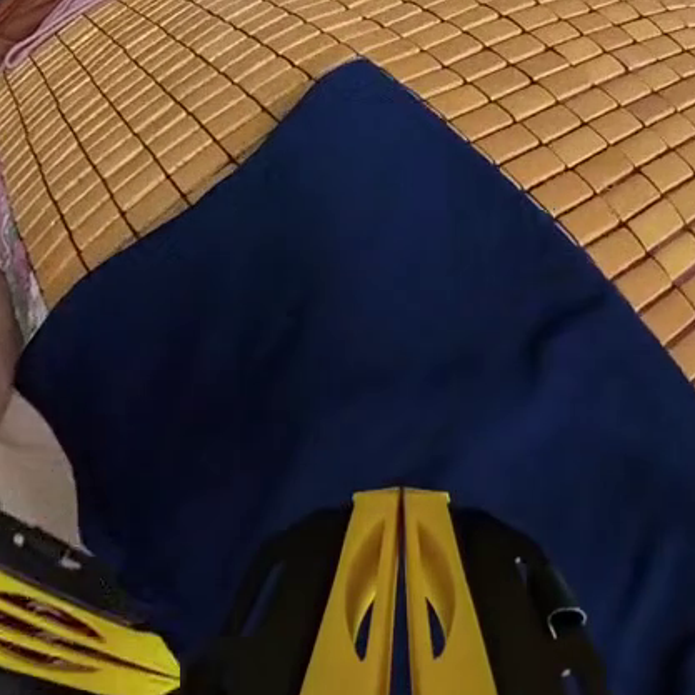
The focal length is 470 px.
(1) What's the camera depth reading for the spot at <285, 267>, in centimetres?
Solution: 24.3
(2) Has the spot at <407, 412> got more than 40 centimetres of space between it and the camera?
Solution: No
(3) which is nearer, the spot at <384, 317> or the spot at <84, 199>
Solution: spot at <384, 317>
